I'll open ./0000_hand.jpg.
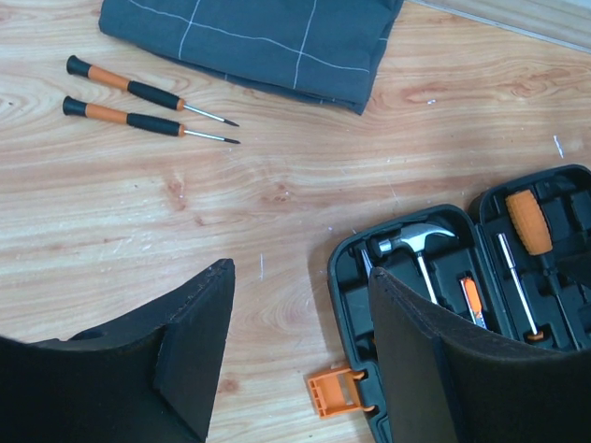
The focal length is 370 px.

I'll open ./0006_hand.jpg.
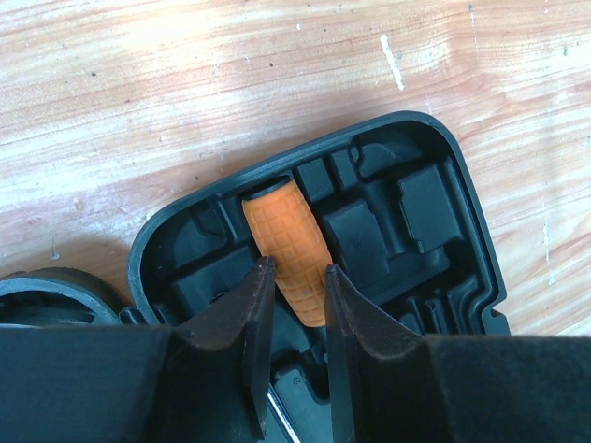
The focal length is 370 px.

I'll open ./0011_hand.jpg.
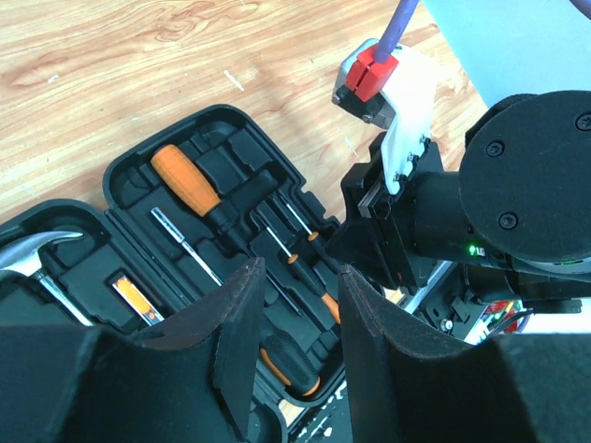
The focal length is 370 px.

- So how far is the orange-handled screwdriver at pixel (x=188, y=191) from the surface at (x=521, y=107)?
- 237 mm.
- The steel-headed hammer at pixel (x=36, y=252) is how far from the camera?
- 243 mm.
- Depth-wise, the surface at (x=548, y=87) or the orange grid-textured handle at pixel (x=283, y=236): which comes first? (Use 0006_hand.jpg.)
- The orange grid-textured handle at pixel (x=283, y=236).
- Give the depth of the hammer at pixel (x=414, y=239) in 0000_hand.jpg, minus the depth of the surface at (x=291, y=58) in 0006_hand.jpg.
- 161 mm.
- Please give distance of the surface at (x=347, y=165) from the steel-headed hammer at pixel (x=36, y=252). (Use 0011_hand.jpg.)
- 301 mm.
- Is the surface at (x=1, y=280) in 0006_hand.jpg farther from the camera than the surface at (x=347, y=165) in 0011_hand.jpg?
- Nope.
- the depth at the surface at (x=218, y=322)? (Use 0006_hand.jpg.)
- 84 mm.
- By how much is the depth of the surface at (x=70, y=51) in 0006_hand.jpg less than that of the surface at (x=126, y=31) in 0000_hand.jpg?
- 163 mm.
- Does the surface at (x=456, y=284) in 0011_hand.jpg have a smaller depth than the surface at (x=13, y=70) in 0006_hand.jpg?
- Nope.
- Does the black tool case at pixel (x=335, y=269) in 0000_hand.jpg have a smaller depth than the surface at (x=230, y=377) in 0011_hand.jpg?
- Nope.
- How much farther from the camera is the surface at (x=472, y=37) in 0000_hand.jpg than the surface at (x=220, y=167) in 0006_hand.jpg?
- 225 mm.
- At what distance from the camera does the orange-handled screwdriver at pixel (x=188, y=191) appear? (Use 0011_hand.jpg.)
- 295 mm.
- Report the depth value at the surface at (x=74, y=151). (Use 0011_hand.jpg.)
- 291 mm.
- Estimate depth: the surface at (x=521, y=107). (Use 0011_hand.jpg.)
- 124 mm.
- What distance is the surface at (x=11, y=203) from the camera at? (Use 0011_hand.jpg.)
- 264 mm.
